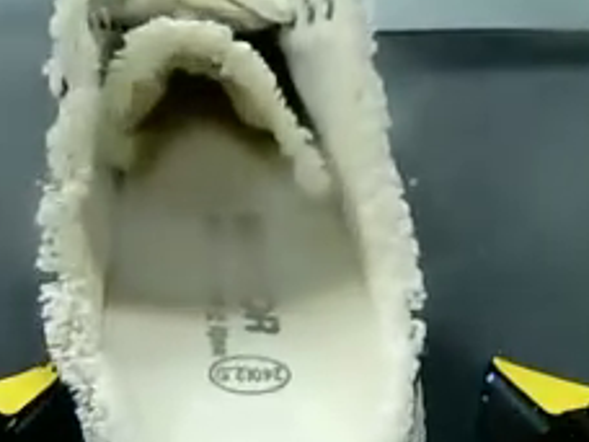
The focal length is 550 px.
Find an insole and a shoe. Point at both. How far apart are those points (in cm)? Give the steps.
Insole: pixel (241, 326), depth ≈ 12.3 cm
Shoe: pixel (228, 264), depth ≈ 13.6 cm
Difference in the image plane ≈ 1.3 cm
Depth difference = 13.6 - 12.3 = 1.3 cm
Distance = sqrt(difference in the image plane^2 + depth difference^2) = sqrt(1.3^2 + 1.3^2) = 1.8 cm
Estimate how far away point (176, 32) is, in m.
0.13
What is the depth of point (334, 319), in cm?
12.2
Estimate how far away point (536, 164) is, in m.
0.25
